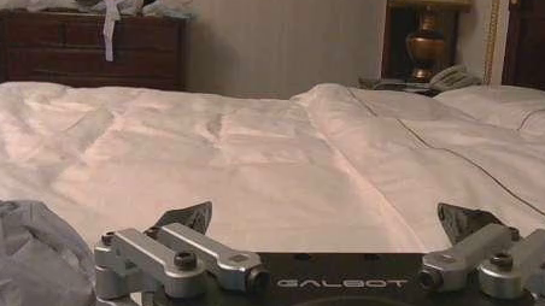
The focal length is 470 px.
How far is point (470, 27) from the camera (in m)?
2.601
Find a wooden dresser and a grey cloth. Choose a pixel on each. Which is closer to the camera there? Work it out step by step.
Wooden dresser: pixel (47, 46), depth ≈ 304.1 cm
Grey cloth: pixel (7, 268), depth ≈ 38.3 cm
Depths: 38.3 < 304.1
Closer: grey cloth
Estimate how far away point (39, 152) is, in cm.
94.0
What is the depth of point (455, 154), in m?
0.874
